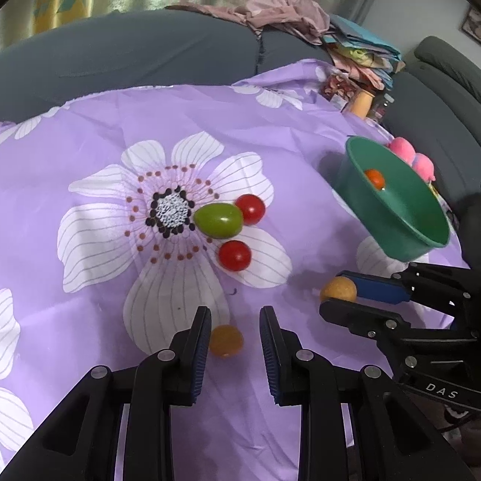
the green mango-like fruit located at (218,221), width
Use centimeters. 4.6 centimeters.
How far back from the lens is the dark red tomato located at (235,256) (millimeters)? 193 millimeters.
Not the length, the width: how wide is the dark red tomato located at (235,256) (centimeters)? 2.9 centimeters.
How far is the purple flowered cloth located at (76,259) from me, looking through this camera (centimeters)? 14.4 centimeters.
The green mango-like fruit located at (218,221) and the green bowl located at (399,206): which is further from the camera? The green bowl.
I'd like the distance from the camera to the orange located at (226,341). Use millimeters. 152 millimeters.
